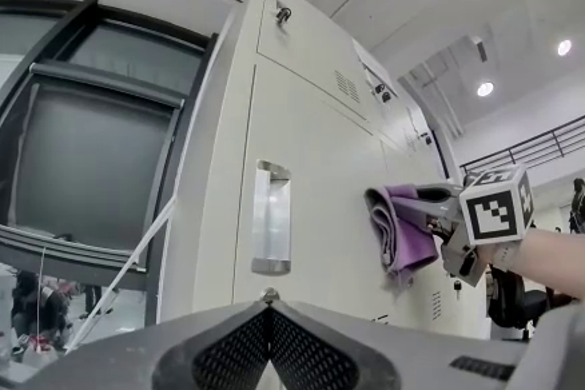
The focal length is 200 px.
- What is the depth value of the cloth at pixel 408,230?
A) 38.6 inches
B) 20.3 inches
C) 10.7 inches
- C) 10.7 inches
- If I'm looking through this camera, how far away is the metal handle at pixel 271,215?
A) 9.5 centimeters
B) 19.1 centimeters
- B) 19.1 centimeters
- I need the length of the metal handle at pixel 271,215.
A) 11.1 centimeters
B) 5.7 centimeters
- A) 11.1 centimeters
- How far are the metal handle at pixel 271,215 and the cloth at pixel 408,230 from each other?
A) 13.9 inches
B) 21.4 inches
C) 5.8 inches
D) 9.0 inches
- D) 9.0 inches
